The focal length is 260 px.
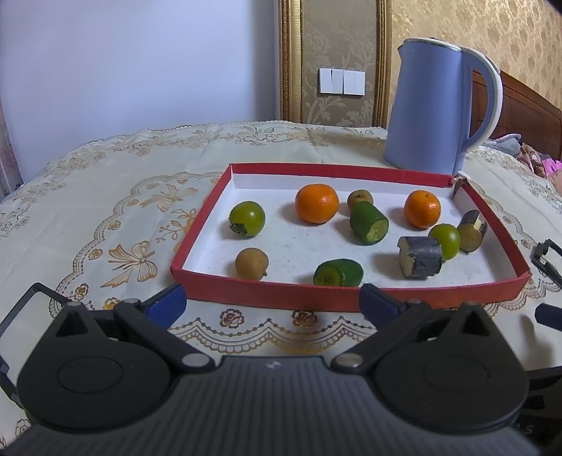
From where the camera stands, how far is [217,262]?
22.9 cm

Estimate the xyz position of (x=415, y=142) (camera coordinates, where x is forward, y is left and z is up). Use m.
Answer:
(0.366, -0.230, 0.128)

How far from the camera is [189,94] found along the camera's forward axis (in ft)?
2.729

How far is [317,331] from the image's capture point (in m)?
0.171

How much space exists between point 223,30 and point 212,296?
907 mm

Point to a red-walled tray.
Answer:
(351, 296)

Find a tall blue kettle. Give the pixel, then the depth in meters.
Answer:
[434,105], 0.317 meters

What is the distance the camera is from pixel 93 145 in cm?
60.1

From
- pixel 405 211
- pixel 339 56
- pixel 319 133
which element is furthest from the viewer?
pixel 339 56

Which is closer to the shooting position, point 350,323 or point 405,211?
point 350,323

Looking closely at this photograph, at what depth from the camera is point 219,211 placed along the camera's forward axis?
0.934 ft

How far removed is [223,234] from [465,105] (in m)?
0.410

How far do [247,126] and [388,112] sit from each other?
2.031ft

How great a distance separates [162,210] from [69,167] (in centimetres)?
40.3

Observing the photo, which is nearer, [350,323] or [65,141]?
[350,323]

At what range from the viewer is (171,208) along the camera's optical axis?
303 mm

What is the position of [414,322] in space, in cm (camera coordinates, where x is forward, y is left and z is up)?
(7.5, -4.8, -3.5)

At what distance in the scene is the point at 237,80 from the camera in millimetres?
836

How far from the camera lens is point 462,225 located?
0.221 m
